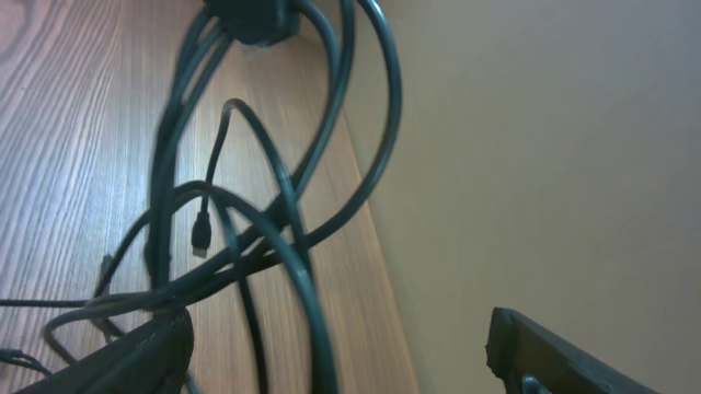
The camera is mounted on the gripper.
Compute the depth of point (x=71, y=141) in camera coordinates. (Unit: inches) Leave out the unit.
17.8

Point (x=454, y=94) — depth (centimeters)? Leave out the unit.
68.8

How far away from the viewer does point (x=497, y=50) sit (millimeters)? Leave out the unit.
630

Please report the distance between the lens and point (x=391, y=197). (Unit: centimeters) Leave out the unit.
76.2

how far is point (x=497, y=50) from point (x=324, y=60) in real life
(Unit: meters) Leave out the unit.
0.538

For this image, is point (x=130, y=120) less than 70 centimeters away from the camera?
Yes

